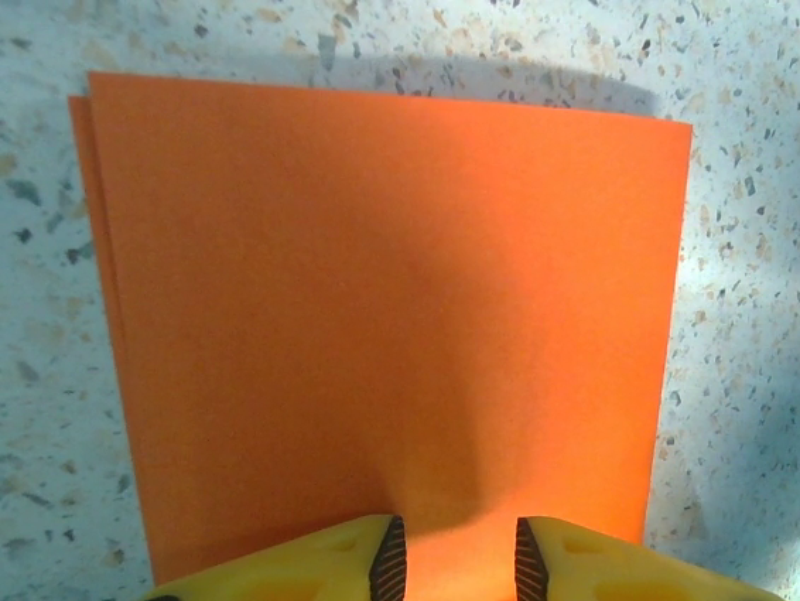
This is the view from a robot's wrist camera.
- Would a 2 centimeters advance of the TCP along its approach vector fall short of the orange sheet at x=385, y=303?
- no
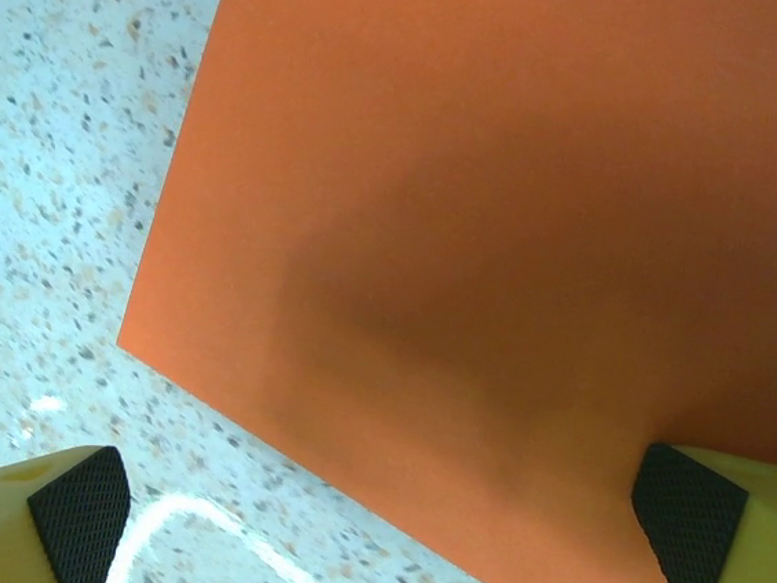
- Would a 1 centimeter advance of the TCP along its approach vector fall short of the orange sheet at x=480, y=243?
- yes
